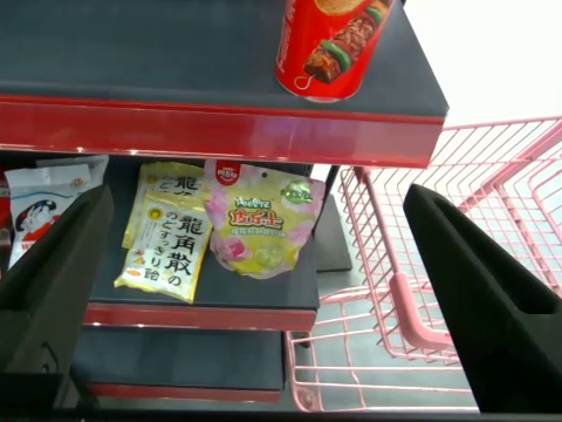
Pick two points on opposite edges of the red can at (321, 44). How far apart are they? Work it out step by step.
True span: about 6.0 cm
Edges: (281, 37), (371, 53)
Span in the image = sqrt((371 - 281)^2 + (53 - 37)^2) = 91 px
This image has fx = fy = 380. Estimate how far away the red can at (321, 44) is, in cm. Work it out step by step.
Depth = focal length * true span / span in the image = 380 * 6.0 / 91 = 25.1 cm
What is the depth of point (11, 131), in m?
0.279
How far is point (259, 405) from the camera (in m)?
1.006
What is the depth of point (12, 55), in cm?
29.2
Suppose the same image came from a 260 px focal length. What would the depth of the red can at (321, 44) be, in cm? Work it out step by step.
Depth = focal length * true span / span in the image = 260 * 6.0 / 91 = 17.1 cm
